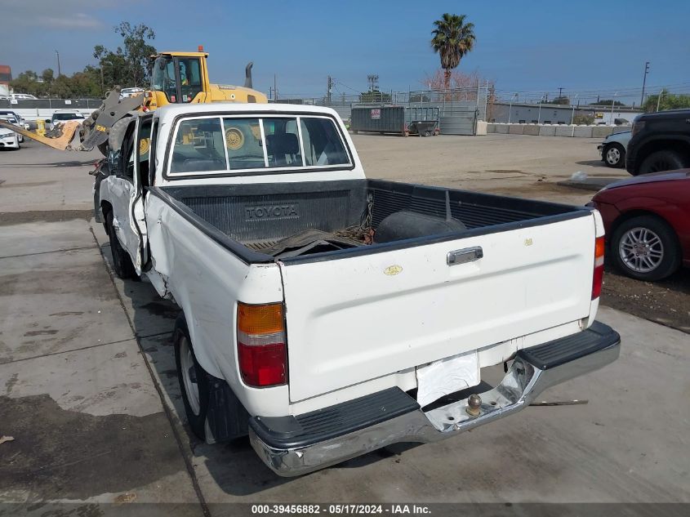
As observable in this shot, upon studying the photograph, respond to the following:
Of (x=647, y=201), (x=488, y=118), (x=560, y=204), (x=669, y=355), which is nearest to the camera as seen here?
(x=560, y=204)

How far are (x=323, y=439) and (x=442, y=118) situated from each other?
123 ft

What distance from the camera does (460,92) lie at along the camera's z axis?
122 ft

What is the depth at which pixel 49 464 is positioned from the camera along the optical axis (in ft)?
10.2

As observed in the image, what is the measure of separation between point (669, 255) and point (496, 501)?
4044mm

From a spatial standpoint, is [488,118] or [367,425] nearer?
[367,425]

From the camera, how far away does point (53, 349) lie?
4.59 metres

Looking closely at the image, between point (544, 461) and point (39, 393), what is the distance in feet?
11.4

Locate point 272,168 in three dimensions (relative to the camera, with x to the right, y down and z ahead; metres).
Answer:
(-0.64, -0.79, 4.70)

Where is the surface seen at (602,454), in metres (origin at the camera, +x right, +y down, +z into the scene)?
(1.50, 1.14, 3.13)

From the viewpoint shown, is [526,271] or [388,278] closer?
[388,278]

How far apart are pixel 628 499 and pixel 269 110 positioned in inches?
153

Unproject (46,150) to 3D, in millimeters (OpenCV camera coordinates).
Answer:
(-15392, -5566, 27672)

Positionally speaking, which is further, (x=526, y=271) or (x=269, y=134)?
(x=269, y=134)

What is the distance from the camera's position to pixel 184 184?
4363mm

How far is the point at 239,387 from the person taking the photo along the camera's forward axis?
2.30 metres

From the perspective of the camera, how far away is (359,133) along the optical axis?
133 ft

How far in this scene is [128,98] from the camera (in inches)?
635

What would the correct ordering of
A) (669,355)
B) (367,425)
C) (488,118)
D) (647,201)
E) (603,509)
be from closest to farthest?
(367,425) < (603,509) < (669,355) < (647,201) < (488,118)

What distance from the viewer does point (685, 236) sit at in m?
5.41

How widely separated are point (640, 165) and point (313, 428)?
9.16 metres

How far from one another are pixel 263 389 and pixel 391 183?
284 cm

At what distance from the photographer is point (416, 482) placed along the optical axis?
9.54 ft
